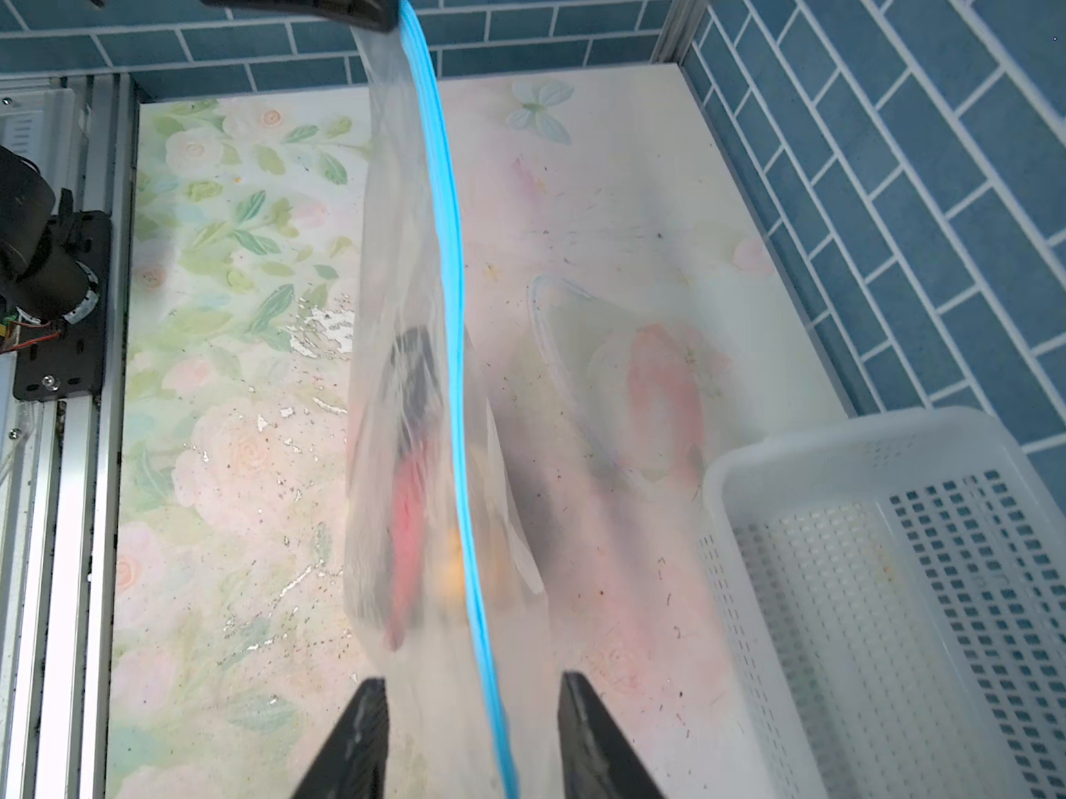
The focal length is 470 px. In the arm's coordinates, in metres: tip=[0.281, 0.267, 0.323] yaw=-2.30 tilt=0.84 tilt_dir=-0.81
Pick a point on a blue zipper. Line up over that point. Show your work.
Blue zipper: pixel (410, 28)
Where the gripper would land: (427, 644)
Offset right in the picture ≈ -0.015 m
Offset up in the picture ≈ 0.158 m
Picture right, in the arm's axes = (cos(yaw), sin(yaw)) = (cos(-2.30), sin(-2.30)) = (-0.666, -0.746)
Picture up, in the arm's axes = (-sin(yaw), cos(yaw)) = (0.746, -0.666)
Move = offset right × picture right + offset up × picture up = -0.015 × (-0.666, -0.746) + 0.158 × (0.746, -0.666) = (0.128, -0.094) m
Goal = tip + move = (0.281, 0.267) + (0.128, -0.094) = (0.409, 0.173) m
Distance to move = √(0.128² + (-0.094)²) = 0.159 m
Lined up before the move (within 0.02 m)? 0.159 ≥ 0.02, so no
